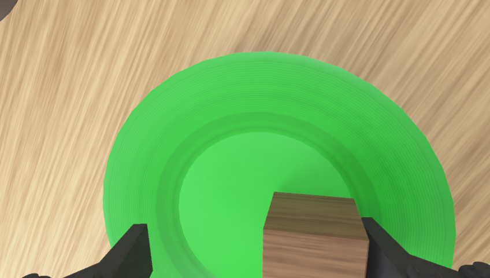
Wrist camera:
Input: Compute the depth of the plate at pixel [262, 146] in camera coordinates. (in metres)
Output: 0.123 metres.
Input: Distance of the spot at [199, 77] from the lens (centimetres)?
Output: Looks like 11.0 centimetres.
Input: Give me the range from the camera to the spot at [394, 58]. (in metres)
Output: Looks like 0.108 metres.
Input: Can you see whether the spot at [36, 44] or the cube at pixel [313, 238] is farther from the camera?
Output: The farther one is the spot at [36, 44].
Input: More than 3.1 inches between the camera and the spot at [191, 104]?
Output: yes
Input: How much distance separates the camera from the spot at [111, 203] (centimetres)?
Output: The depth is 13.1 centimetres.
